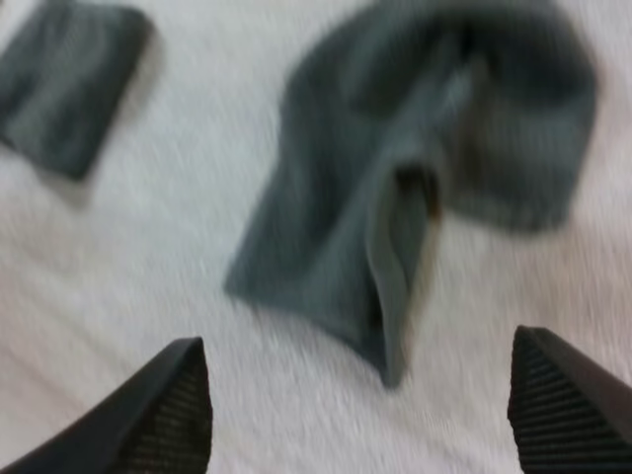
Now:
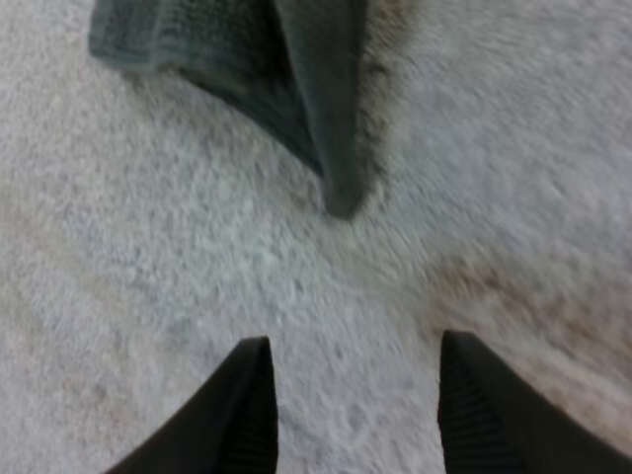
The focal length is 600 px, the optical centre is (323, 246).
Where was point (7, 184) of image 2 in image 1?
[132, 360]
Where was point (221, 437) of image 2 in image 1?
on the gripper
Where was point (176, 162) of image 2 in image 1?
[277, 355]
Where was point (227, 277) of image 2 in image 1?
[312, 420]
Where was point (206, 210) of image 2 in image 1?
[299, 382]
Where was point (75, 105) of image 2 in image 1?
[201, 315]
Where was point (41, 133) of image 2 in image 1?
[169, 330]
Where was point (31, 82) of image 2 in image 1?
[162, 297]
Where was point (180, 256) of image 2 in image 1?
[278, 405]
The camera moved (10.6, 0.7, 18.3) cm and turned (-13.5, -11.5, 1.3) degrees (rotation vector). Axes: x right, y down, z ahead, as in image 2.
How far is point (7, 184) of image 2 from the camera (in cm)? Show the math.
In image 1: (132, 360)
Lens distortion: small
Without the rotation = (132, 360) rotated by (13.5, 11.5, -1.3) degrees = (262, 218)
Shift in x = 262 - 7 = 255 px
Pixels from centre = 262 - 323 = -61 px
Depth = (focal length * move right - pixels from centre * move ahead) / shift = (600 * 10.6 - (-61) * 18.3) / 255 = (6360 - (-1116.3)) / 255 = 7476.3 / 255 = 29.3 cm
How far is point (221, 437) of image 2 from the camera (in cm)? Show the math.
In image 1: it moves with the camera, so can't triangulate
Depth ~ 7.0 cm
